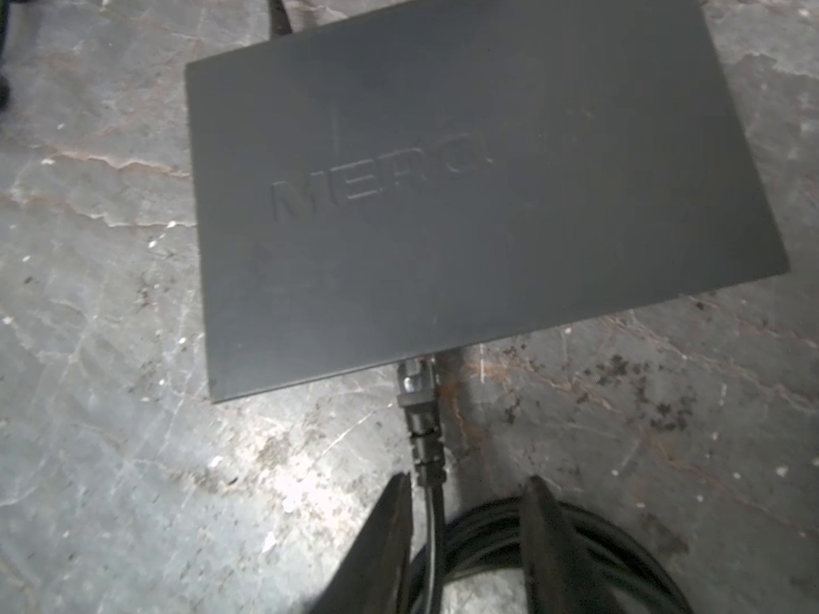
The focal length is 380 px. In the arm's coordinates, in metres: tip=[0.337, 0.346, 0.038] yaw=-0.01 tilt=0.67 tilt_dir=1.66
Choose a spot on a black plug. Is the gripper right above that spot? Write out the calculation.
Black plug: at (419, 388)
Going straight down, the gripper lands at: (469, 463)
Error right in the image ~ -0.013 m
Error up in the image ~ 0.023 m
Image right, in the arm's axes = (cos(yaw), sin(yaw)) = (cos(-0.01), sin(-0.01)) = (1.000, -0.010)
Image up, in the arm's axes = (-sin(yaw), cos(yaw)) = (0.010, 1.000)
Move = error right * image right + error up * image up = -0.013 * (1.000, -0.010) + 0.023 * (0.010, 1.000) = (-0.013, 0.023) m
Target = tip + move = (0.337, 0.346) + (-0.013, 0.023) = (0.324, 0.369) m
Distance to move = sqrt((-0.013)**2 + 0.023**2) = 0.026 m
Lined up (within 0.02 m)? 0.026 >= 0.02, so no
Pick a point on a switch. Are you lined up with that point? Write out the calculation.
Switch: at (476, 170)
Going straight down, the gripper lands at: (469, 463)
Error right in the image ~ 0.004 m
Error up in the image ~ 0.083 m
Image right, in the arm's axes = (cos(yaw), sin(yaw)) = (cos(-0.01), sin(-0.01)) = (1.000, -0.010)
Image up, in the arm's axes = (-sin(yaw), cos(yaw)) = (0.010, 1.000)
Move = error right * image right + error up * image up = 0.004 * (1.000, -0.010) + 0.083 * (0.010, 1.000) = (0.005, 0.083) m
Target = tip + move = (0.337, 0.346) + (0.005, 0.083) = (0.342, 0.429) m
Distance to move = sqrt(0.005**2 + 0.083**2) = 0.083 m
Lined up (within 0.02 m)? 0.083 >= 0.02, so no
